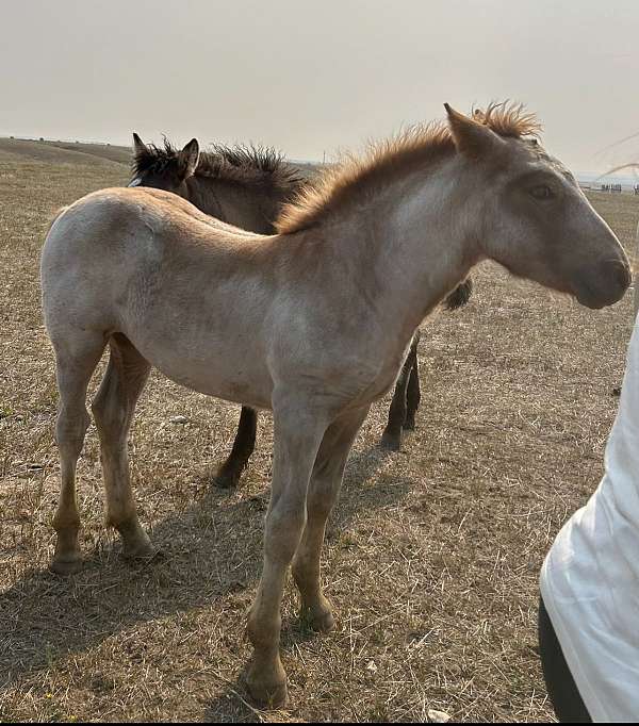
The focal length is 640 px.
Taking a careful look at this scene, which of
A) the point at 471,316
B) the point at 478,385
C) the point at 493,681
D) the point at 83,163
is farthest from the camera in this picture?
the point at 83,163

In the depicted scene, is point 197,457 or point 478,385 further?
point 478,385

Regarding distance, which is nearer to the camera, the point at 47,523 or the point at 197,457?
the point at 47,523

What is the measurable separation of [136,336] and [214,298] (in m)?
0.49

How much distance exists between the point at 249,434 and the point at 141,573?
131cm

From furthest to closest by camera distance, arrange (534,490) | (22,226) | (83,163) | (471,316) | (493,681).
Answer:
(83,163)
(22,226)
(471,316)
(534,490)
(493,681)

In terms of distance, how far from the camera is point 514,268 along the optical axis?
2439 millimetres

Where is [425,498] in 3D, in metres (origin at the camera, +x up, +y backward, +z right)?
(-0.93, -4.39, 0.73)

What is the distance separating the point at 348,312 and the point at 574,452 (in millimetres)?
3430

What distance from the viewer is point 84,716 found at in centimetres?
248

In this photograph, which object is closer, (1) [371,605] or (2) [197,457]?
(1) [371,605]

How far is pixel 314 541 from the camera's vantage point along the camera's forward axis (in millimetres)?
3057

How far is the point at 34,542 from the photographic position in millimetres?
3527

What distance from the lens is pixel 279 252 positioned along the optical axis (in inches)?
108

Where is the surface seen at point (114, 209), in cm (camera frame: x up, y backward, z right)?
(75, -312, -100)

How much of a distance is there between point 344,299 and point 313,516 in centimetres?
113

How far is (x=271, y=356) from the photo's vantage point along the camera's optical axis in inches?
102

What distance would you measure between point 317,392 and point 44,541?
6.72 ft

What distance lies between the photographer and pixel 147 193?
3334 mm

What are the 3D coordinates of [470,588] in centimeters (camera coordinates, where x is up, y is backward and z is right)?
(-121, -345, 81)

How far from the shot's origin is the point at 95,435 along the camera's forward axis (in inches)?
191

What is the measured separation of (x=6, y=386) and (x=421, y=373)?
4007 mm

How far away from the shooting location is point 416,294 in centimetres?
253
